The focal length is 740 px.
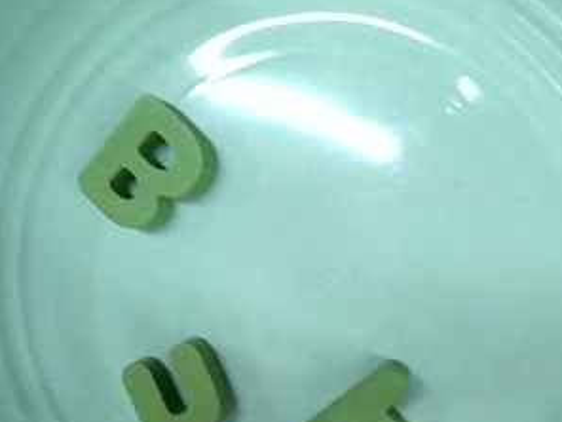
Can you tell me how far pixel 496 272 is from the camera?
0.575 ft

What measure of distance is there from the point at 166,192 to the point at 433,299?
71 millimetres

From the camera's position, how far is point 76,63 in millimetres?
195

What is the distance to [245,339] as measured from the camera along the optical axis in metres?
0.19

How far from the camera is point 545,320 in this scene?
17.2 centimetres

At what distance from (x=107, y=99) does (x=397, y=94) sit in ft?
0.24

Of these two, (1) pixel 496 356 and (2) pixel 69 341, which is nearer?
(1) pixel 496 356

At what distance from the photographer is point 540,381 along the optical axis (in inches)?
6.76

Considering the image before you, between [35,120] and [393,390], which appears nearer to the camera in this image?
[393,390]

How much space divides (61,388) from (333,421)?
0.07m

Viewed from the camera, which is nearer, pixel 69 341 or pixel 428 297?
pixel 428 297

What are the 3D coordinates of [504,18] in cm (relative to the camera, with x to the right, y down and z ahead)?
(5.1, -4.4, 16.9)

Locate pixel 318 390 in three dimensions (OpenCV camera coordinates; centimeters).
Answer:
(0.9, 4.6, 18.7)

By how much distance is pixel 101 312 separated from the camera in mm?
201

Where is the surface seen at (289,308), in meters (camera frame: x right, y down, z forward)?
(0.002, 0.025, 0.189)

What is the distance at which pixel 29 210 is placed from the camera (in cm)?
20.1

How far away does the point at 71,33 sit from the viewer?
0.630 feet

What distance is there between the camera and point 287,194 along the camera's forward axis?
189 mm

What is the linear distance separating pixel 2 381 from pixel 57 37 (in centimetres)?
8.8

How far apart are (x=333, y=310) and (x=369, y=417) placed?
28 mm

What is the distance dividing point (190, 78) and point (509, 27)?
79mm
